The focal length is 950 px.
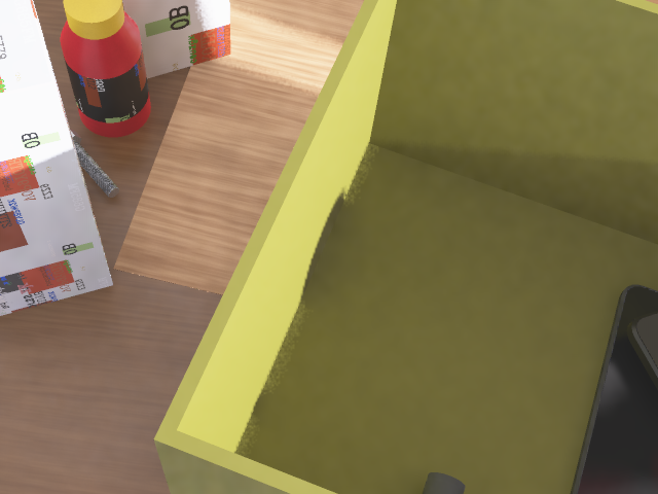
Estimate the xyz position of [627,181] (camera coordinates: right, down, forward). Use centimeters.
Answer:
(16.4, -3.6, 51.8)

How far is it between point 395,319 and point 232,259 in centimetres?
9.7

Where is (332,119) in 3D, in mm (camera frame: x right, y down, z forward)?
(2, -54, 402)

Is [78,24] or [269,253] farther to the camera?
[78,24]

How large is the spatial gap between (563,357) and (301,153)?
0.226 meters

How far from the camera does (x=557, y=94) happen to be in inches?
18.93

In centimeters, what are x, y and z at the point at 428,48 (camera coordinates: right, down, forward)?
(5.1, -10.2, 48.7)

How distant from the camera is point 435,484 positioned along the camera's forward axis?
462mm

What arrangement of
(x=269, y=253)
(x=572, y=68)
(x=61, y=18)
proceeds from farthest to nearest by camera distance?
(x=61, y=18)
(x=572, y=68)
(x=269, y=253)

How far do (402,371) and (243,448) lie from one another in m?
0.094

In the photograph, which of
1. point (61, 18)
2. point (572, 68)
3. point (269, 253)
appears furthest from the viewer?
point (61, 18)

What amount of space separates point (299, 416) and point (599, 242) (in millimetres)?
206

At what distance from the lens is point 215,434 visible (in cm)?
39.6

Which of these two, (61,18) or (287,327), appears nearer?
(287,327)

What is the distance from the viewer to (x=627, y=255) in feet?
1.807

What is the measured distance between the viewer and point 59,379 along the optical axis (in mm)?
494

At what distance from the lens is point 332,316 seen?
0.519 metres

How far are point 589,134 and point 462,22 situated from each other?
3.72 inches

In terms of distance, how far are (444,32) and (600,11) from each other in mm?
80

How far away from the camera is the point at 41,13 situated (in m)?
0.608

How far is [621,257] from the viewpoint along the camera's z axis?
550mm

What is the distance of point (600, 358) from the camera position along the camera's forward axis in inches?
20.42
